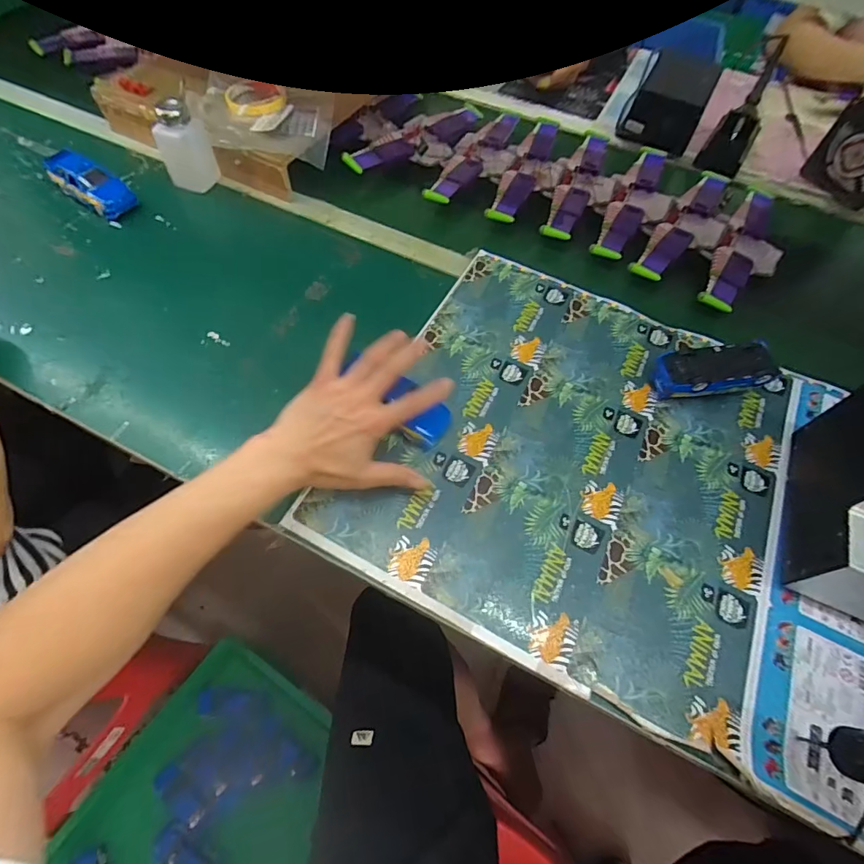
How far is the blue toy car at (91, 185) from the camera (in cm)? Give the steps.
Edge pixels: (49, 156), (131, 212)
True size ≈ 13.6 cm
Size in the image = √((131 - 49)² + (212 - 156)²) = 99 px
Focal length ≈ 460 px
Depth = focal length · true size / size in the image = 460 · 13.6 / 99 = 63.2 cm
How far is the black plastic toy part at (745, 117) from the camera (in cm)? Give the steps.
Edge pixels: (787, 38), (699, 169)
True size ≈ 26.7 cm
Size in the image = √((787 - 699)² + (169 - 38)²) = 158 px
Depth = focal length · true size / size in the image = 460 · 26.7 / 158 = 77.7 cm
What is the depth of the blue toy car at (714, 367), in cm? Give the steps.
Edge pixels: (649, 379), (778, 366)
True size ≈ 14.7 cm
Size in the image = √((778 - 649)² + (379 - 366)²) = 130 px
Depth = focal length · true size / size in the image = 460 · 14.7 / 130 = 52.0 cm
